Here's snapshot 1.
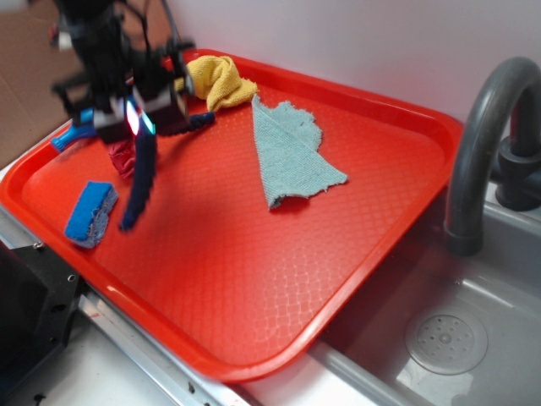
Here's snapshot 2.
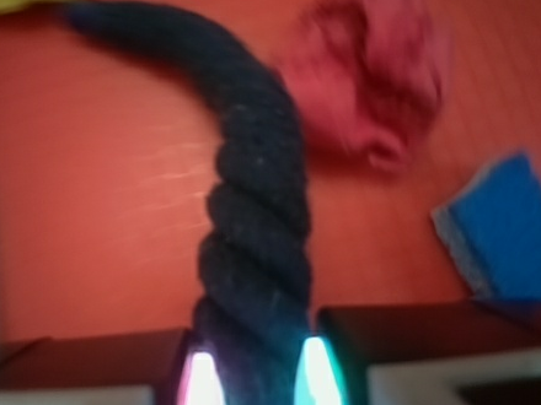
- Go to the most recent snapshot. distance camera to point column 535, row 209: 11.6 cm.
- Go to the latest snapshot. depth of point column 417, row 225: 13.4 cm.
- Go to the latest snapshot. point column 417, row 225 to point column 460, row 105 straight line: 4.4 cm.
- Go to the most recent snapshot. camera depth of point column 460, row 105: 13.8 cm.
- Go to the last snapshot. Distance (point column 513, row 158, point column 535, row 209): 1.6 cm.
